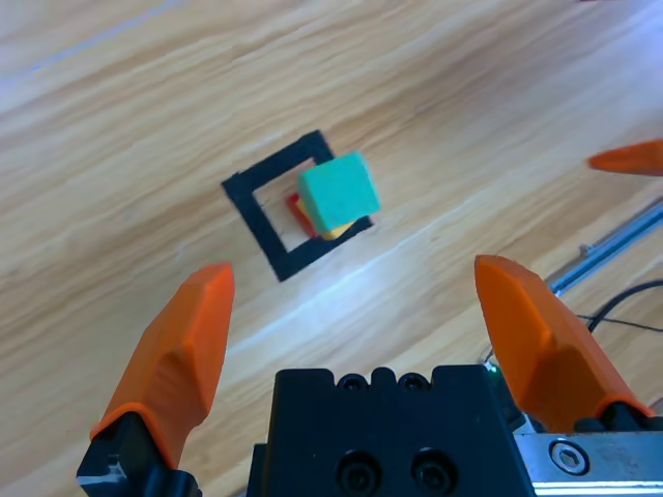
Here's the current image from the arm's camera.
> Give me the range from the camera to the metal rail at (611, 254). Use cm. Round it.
42 cm
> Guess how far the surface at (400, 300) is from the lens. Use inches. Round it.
15 in
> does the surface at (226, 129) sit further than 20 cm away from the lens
yes
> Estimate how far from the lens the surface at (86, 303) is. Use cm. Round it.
34 cm
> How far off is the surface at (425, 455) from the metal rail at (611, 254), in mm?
447 mm
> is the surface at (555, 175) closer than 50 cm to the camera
yes
